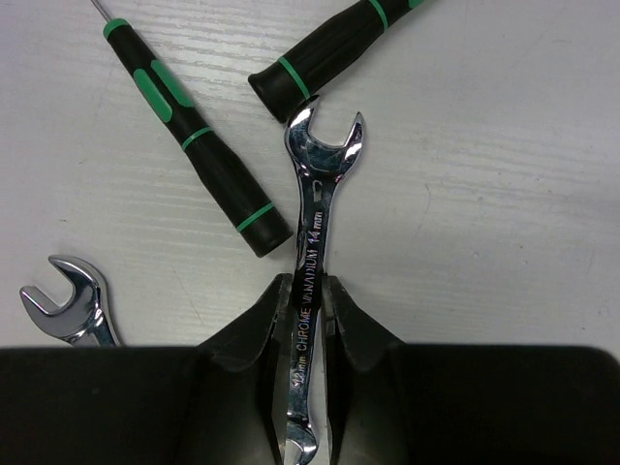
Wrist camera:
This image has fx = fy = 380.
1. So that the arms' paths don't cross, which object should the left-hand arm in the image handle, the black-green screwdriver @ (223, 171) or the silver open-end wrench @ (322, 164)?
The black-green screwdriver
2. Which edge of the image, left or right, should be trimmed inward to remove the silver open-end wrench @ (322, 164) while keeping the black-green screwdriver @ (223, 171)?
Right
